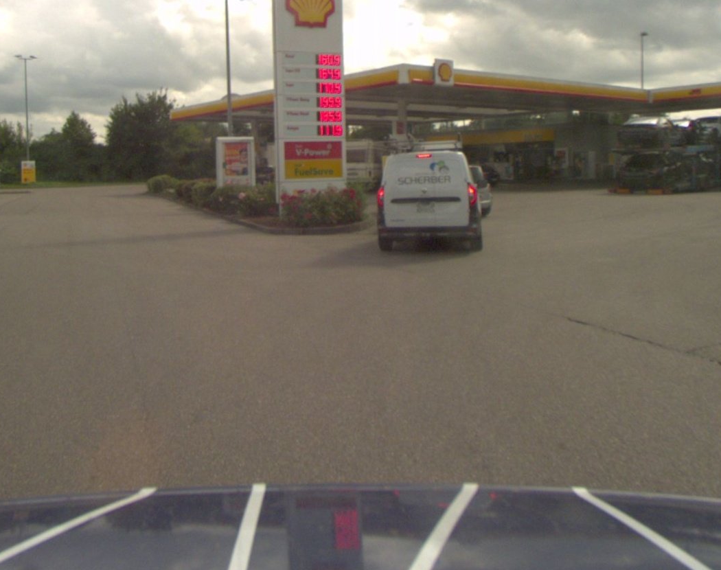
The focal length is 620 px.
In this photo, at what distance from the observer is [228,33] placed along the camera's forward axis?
23453 mm

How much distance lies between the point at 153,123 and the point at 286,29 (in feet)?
169

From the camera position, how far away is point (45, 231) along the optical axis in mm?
16018

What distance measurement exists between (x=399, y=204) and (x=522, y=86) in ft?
77.0

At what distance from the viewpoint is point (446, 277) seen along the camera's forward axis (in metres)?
9.68

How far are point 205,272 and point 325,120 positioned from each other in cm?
880

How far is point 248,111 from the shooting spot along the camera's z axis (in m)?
40.6

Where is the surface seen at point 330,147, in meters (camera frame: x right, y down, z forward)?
(-0.94, -3.86, 17.52)

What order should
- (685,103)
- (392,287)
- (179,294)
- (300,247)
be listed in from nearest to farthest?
(179,294), (392,287), (300,247), (685,103)

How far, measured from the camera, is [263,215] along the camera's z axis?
630 inches

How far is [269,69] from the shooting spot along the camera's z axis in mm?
16208

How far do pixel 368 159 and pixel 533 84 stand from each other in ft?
29.9

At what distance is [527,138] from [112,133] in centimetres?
4037

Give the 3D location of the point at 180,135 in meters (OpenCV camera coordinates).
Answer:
(-19.82, -15.96, 64.25)

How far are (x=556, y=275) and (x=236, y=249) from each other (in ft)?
20.4

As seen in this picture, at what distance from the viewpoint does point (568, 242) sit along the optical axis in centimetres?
1374

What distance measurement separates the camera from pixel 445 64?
89.7 feet

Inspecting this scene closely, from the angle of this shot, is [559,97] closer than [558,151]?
Yes

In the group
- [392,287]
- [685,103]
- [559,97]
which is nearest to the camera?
[392,287]

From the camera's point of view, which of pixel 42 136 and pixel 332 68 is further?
pixel 42 136

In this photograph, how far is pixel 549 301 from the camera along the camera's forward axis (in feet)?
26.6

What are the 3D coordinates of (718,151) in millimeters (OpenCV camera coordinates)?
(18197, -7169, 35284)

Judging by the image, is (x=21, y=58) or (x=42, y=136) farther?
(x=42, y=136)
